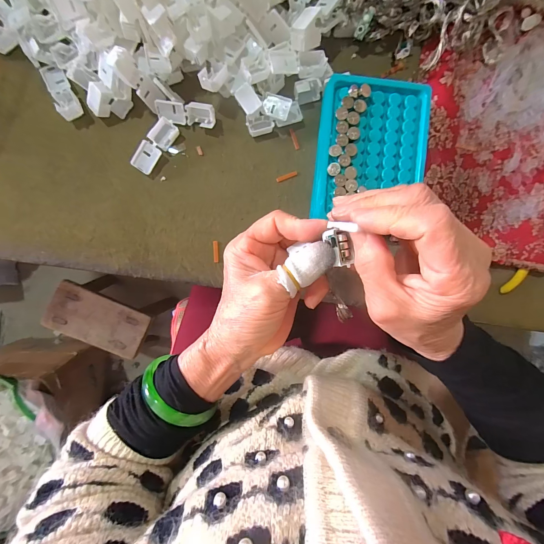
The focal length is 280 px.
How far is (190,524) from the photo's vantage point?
16.1 centimetres

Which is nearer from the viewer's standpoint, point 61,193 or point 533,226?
point 61,193

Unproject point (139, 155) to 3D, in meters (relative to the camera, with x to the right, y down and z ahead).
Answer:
(-0.128, -0.112, 0.274)

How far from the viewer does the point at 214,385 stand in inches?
9.19

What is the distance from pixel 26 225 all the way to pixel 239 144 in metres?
0.219

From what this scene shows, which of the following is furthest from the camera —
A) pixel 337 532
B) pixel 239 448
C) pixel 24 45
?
pixel 24 45

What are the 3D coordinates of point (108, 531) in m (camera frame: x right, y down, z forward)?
(-0.111, 0.175, 0.186)

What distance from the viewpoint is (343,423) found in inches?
8.54

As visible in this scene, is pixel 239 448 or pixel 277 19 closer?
pixel 239 448

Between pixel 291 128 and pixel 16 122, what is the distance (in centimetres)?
26.9

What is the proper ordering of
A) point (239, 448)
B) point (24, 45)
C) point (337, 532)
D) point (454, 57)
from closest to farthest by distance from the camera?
point (337, 532), point (239, 448), point (24, 45), point (454, 57)

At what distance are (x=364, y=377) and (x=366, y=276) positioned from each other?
0.183m

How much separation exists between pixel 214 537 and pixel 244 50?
1.210ft

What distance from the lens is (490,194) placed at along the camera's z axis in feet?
0.981

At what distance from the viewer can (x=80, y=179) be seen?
0.897 feet

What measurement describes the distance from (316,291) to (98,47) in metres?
0.271

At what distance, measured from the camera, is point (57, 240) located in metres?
0.274

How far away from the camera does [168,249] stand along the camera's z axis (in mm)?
287

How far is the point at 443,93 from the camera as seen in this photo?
0.948 ft

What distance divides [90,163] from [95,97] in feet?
0.194

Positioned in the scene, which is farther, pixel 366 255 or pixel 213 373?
pixel 213 373

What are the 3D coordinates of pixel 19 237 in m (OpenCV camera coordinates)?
(-0.241, -0.033, 0.269)

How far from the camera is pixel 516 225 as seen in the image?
0.970 feet
